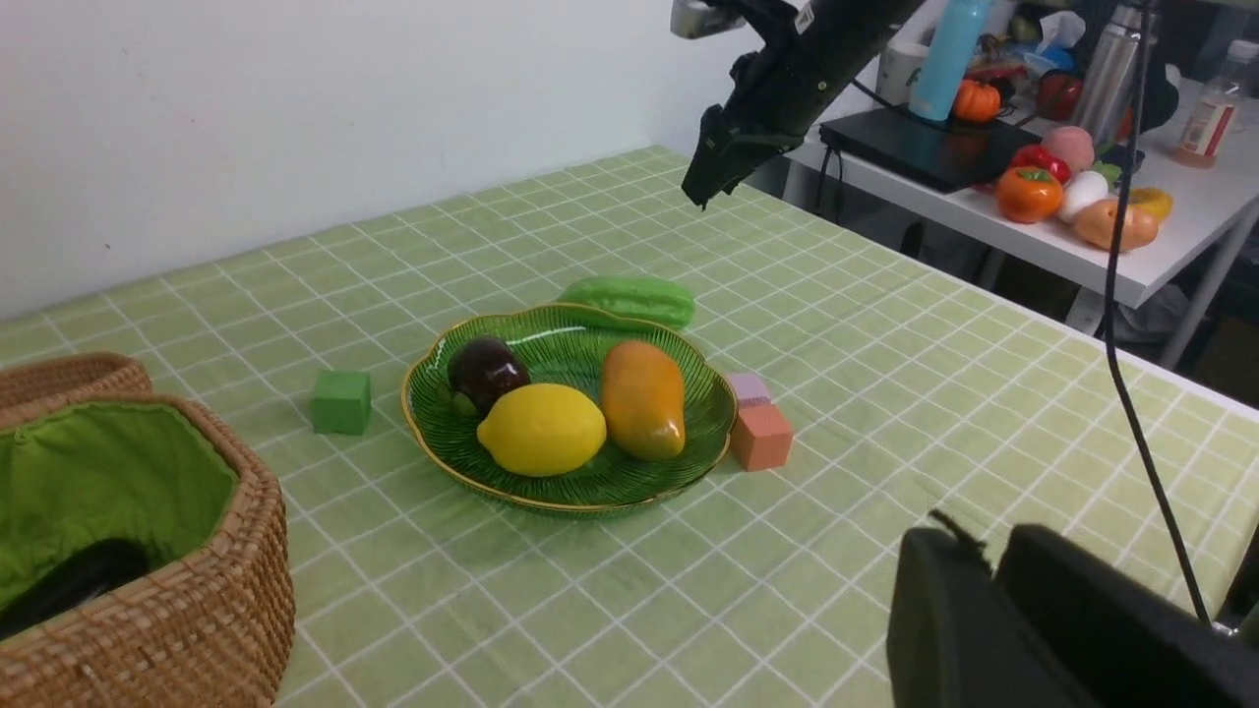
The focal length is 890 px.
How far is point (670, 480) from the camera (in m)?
0.603
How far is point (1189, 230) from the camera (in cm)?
114.8
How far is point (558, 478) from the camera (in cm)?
60.4
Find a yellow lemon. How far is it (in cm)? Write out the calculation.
Position in the image: (544, 426)
Edge pixels: (505, 469), (581, 392)
Span in pixels = sqrt((581 - 505)^2 + (469 - 392)^2) = 108 px
Real span: about 7.2 cm
Distance from the camera = focal length * real span / span in pixels = 890 * 7.2 / 108 = 59.3 cm
